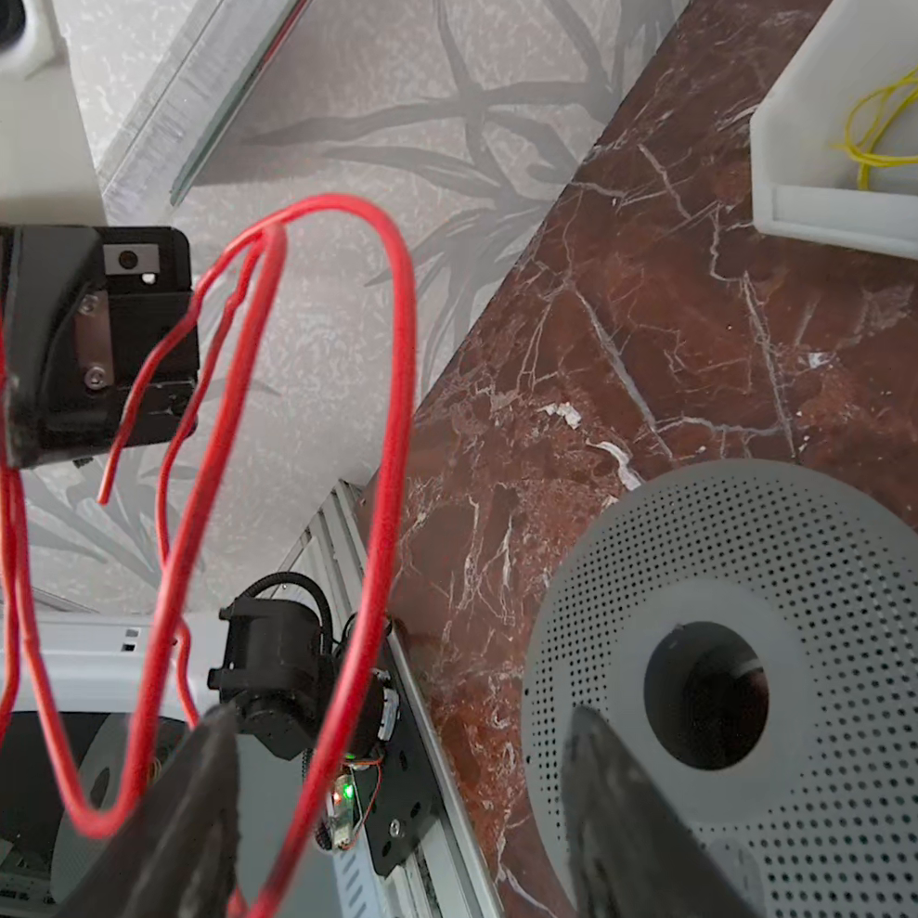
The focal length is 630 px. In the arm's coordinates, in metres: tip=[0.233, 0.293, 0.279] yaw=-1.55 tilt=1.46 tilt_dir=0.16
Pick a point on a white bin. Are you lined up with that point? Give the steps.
White bin: at (874, 217)
Spot straight below the gripper: right of the picture
Gap right in the picture ≈ 0.134 m, ignoring height (the point only appears left of the landing spot because of the viewpoint)
Gap up in the picture ≈ 0.261 m
Picture right, in the arm's axes = (cos(yaw), sin(yaw)) = (cos(-1.55), sin(-1.55)) = (0.021, -1.000)
Picture up, in the arm's axes = (-sin(yaw), cos(yaw)) = (1.000, 0.021)
Move = gap right × picture right + gap up × picture up = 0.134 × (0.021, -1.000) + 0.261 × (1.000, 0.021) = (0.264, -0.129) m
Goal = tip + move = (0.233, 0.293) + (0.264, -0.129) = (0.497, 0.164) m
Distance to move = √(0.264² + (-0.129)²) = 0.294 m
Lined up (within 0.02 m)? 0.294 ≥ 0.02, so no
